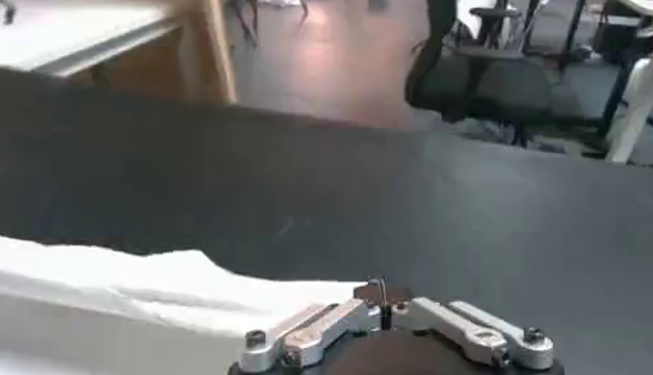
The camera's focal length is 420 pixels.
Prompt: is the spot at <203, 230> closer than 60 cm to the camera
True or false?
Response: True.

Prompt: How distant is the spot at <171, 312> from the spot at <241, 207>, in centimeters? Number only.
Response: 13.9

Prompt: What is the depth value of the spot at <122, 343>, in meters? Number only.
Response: 0.289

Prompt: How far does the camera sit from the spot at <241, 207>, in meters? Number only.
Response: 0.422

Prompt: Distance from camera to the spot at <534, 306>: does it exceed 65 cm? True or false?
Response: False.

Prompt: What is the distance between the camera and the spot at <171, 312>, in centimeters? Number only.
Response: 30.4

